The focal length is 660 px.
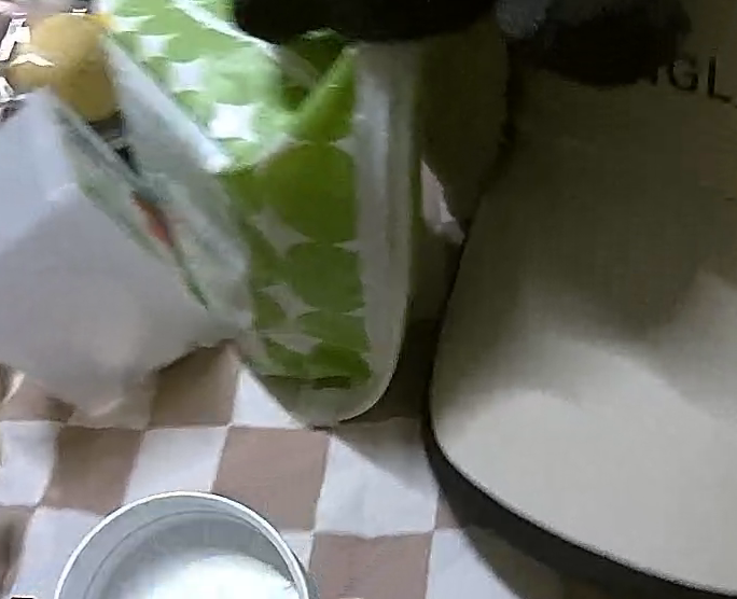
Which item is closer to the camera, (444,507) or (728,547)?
(728,547)

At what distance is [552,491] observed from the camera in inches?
5.72

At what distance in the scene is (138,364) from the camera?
0.786 ft

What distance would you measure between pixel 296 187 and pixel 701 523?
0.116 m

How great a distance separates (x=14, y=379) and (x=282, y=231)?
0.181 m

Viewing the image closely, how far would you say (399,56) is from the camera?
0.447 ft

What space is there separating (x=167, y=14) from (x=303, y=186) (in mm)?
90

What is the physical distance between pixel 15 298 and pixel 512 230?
157mm

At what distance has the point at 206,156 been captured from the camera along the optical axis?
0.164m

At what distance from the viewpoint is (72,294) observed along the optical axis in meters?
0.210

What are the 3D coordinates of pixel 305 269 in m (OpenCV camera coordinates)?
(-0.016, -0.007, 0.170)

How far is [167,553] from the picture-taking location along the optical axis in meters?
0.117

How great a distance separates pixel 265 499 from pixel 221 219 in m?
0.087

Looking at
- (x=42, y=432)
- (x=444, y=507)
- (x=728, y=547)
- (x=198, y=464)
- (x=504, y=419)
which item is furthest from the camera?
(x=42, y=432)

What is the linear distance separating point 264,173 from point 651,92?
0.096 m

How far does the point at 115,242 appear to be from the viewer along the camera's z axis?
8.13 inches

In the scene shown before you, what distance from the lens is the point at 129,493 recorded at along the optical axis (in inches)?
8.45

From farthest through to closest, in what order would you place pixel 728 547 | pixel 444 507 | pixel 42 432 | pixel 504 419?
pixel 42 432 → pixel 444 507 → pixel 504 419 → pixel 728 547

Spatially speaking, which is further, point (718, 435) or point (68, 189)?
point (68, 189)

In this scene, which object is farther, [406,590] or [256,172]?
[406,590]

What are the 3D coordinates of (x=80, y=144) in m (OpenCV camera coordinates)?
(-0.094, -0.057, 0.211)

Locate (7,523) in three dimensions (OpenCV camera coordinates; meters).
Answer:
(-0.140, 0.085, 0.223)

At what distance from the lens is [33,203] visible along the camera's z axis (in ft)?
0.608
